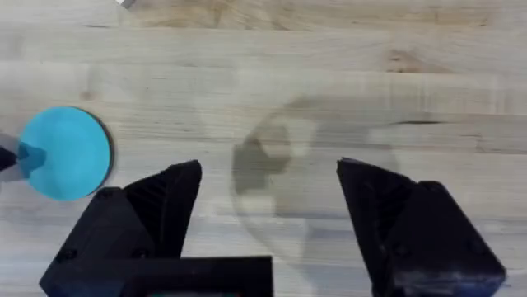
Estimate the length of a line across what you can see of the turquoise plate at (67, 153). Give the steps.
Physical size ≈ 11.5 cm
Opposite edges: (65, 106), (65, 200)
Size in pixels = 200 - 106 = 94 px
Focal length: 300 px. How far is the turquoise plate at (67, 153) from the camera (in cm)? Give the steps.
Depth = focal length * physical size / size in pixels = 300 * 11.5 / 94 = 36.7 cm
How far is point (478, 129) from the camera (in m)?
0.353
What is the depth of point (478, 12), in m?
0.346
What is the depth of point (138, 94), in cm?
36.8
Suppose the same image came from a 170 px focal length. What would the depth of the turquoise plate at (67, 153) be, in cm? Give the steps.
Depth = focal length * physical size / size in pixels = 170 * 11.5 / 94 = 20.8 cm
